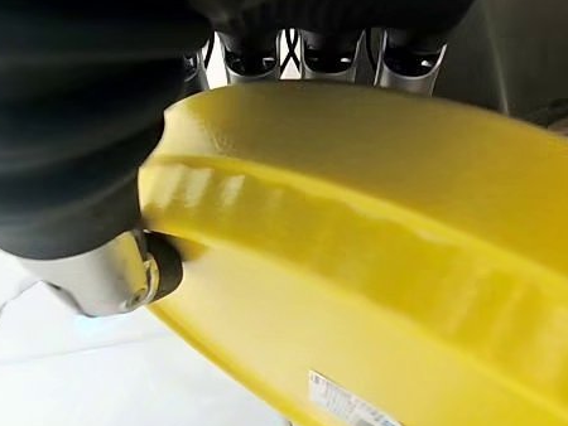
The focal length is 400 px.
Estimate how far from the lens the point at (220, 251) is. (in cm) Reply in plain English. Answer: The distance between the lens and the point at (220, 251) is 11.2 cm.
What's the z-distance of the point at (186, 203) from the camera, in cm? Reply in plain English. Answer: Relative to the camera, the point at (186, 203) sits at a depth of 8.2 cm.
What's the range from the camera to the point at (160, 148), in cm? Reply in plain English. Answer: The distance from the camera to the point at (160, 148) is 8.8 cm.
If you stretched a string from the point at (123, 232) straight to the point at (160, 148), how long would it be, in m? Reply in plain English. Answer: Between the point at (123, 232) and the point at (160, 148), the distance is 0.023 m.
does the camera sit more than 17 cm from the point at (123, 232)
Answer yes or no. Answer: No.
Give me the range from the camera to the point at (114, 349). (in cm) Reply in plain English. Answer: From where the picture was taken, the point at (114, 349) is about 40.7 cm away.
